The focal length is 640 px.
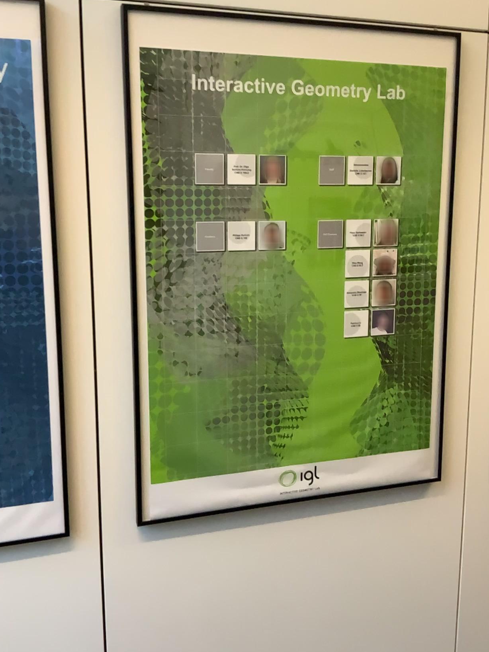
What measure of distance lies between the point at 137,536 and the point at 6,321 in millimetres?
677

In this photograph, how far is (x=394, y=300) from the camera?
1.82 metres

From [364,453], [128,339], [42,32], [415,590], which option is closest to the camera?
[42,32]

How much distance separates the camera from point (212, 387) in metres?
1.70

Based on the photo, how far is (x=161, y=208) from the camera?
1.57 meters

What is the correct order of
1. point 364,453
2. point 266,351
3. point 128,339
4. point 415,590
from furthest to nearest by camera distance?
point 415,590 → point 364,453 → point 266,351 → point 128,339

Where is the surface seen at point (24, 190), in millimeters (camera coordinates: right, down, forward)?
(-509, -313, 1451)

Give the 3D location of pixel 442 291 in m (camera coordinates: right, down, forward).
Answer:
(0.58, -0.10, 1.88)

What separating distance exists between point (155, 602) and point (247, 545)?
0.29m

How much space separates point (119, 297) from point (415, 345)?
0.87 m

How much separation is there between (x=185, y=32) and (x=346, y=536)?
1.48 metres

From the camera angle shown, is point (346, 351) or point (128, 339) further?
point (346, 351)

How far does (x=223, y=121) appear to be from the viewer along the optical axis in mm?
1573

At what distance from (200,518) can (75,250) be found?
2.64 ft

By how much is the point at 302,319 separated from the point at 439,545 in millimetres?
912

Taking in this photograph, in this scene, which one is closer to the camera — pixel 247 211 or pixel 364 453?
pixel 247 211

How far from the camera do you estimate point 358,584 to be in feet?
6.53

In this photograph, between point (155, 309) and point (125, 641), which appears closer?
point (155, 309)

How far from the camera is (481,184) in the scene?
186 centimetres

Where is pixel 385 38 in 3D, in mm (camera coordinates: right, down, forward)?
(377, -769, 1673)

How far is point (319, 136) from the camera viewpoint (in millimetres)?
1657

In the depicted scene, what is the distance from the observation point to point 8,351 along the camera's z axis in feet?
4.98

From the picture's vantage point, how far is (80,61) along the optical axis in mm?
1460
